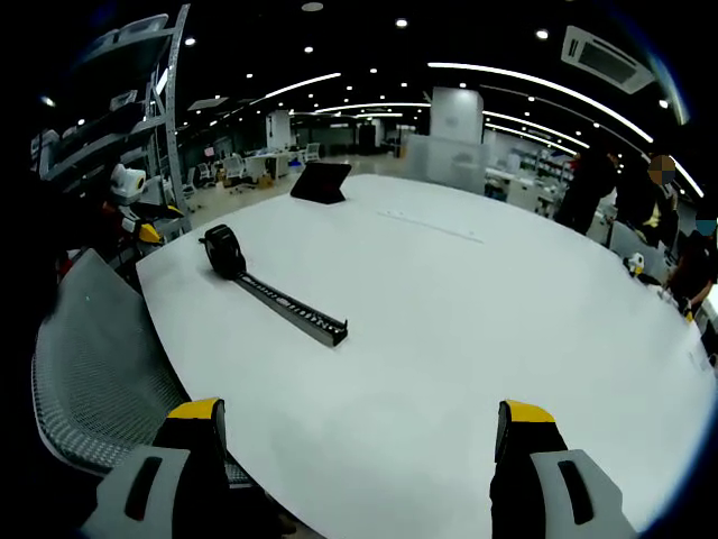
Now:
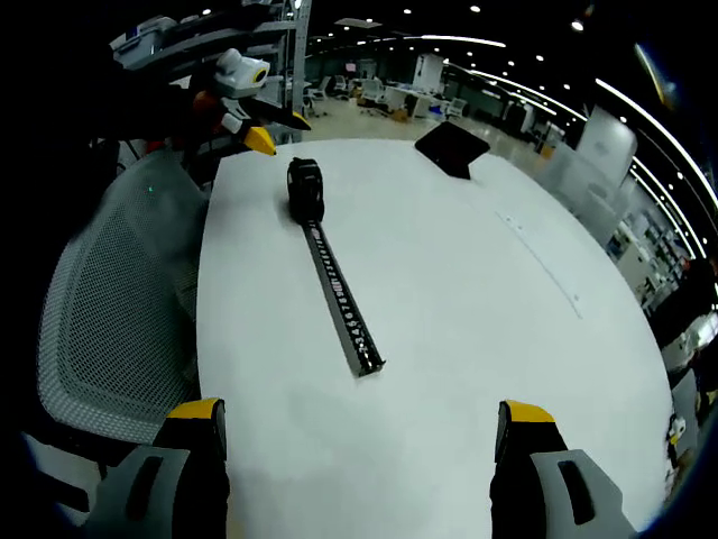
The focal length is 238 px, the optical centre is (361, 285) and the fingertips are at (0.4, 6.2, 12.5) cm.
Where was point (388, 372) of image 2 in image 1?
[354, 333]
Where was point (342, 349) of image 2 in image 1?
[309, 336]
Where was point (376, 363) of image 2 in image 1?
[340, 328]
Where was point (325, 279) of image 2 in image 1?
[271, 302]
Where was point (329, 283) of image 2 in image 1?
[275, 303]
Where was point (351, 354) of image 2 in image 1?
[319, 334]
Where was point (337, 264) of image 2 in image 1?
[274, 289]
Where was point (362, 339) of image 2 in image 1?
[321, 320]
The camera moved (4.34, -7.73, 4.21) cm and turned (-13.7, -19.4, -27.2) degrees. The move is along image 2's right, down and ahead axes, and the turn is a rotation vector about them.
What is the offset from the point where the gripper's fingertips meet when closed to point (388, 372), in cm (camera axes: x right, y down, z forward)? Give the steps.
Match in image 1: (354, 333)
Lens distortion: small
Corrected for the turn = (354, 333) rotated by (13.7, 19.4, 27.2) degrees = (425, 288)
Shift in y = 288 - 372 = -84 px
Pixels from centre = 288 - 285 = 3 px
Depth = (focal length · move down - pixels from centre · move ahead) / shift = (238 · (-7.73) - 3 · 4.21) / (-84) = (-1839.74 - 12.63) / (-84) = -1852.37 / (-84) = 22.1 cm
Right of the camera ≈ 2.7 cm
Down from the camera ≈ 8.5 cm
Offset = (right, down, depth) - fingertips = (2.7, 8.5, 22.1) - (0.4, 6.2, 12.5) = (2.3, 2.3, 9.6) cm
Between the fingers? no
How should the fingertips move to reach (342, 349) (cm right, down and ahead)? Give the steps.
Match in image 1: (309, 336)
Lens distortion: small
Corrected for the turn = (309, 336) rotated by (13.7, 19.4, 27.2) degrees = (384, 270)
Shift in y = 270 - 349 = -79 px
Pixels from centre = 270 - 285 = -15 px
Depth = (focal length · move down - pixels from centre · move ahead) / shift = (238 · (-7.73) - (-15) · 4.21) / (-79) = (-1839.74 - (-63.15)) / (-79) = -1776.59 / (-79) = 22.5 cm
Right of the camera ≈ -1.8 cm
Down from the camera ≈ 6.3 cm
Offset = (right, down, depth) - fingertips = (-1.8, 6.3, 22.5) - (0.4, 6.2, 12.5) = (-2.2, 0.1, 10.0) cm
Between the fingers? no
